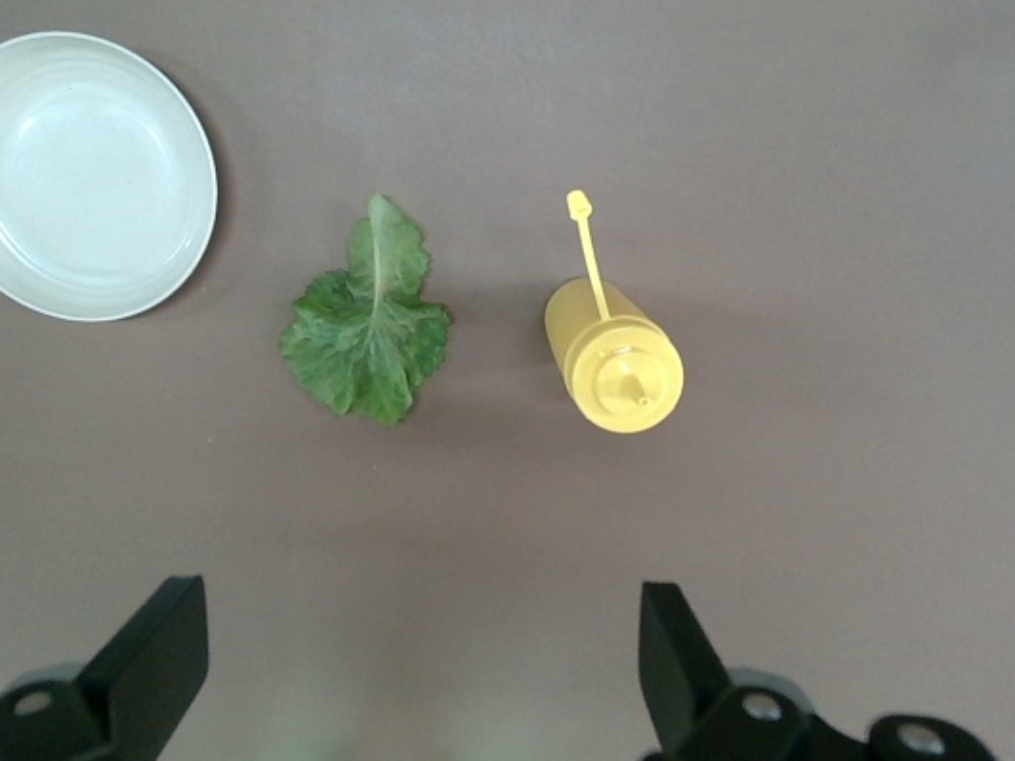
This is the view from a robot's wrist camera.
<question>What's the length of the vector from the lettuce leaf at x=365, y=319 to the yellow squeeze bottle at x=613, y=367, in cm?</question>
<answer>21.7 cm</answer>
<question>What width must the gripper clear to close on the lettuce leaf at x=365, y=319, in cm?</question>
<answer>11.0 cm</answer>
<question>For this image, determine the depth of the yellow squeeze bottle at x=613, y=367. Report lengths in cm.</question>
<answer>39.5 cm</answer>
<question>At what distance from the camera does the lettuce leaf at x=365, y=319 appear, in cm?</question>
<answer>54.4 cm</answer>
